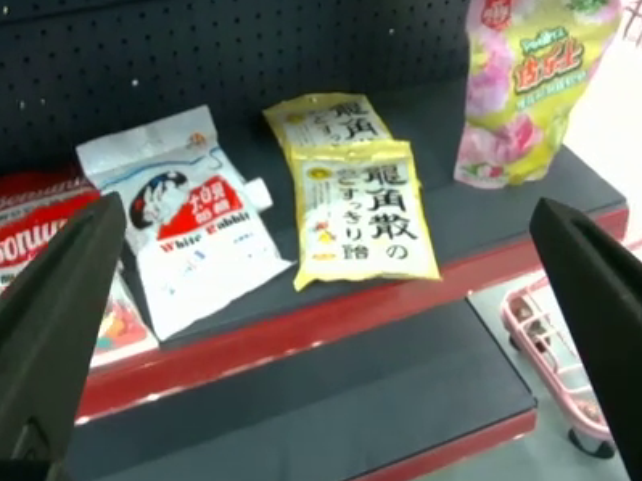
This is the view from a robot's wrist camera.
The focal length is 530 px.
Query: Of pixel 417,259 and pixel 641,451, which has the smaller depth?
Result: Pretty sure it's pixel 641,451.
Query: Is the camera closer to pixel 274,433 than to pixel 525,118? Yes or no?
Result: no
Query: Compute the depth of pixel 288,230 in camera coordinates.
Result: I'd say 0.529 meters.
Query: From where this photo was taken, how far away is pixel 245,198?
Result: I'd say 0.515 meters.
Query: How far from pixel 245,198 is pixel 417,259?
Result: About 0.174 meters apart.
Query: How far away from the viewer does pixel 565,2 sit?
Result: About 0.514 meters from the camera.
